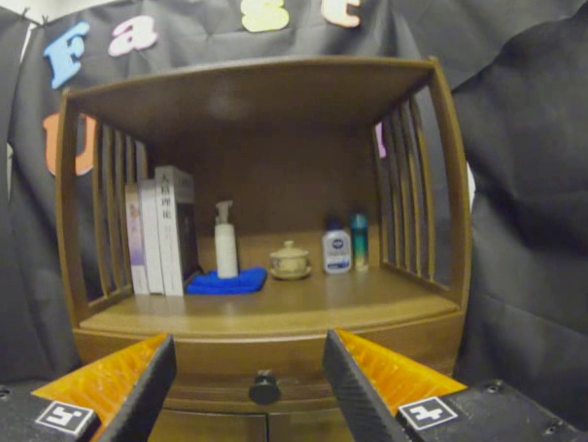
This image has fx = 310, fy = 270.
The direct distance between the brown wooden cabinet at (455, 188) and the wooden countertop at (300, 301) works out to 313 mm.
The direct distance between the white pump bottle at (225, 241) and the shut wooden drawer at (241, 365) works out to 361 mm.
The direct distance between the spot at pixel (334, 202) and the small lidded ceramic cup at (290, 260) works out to 196 mm.
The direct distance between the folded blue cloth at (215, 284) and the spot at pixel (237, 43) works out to 1072 mm.
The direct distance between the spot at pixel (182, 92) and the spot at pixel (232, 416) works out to 559 mm.
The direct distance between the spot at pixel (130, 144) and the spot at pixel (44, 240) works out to 729 mm.
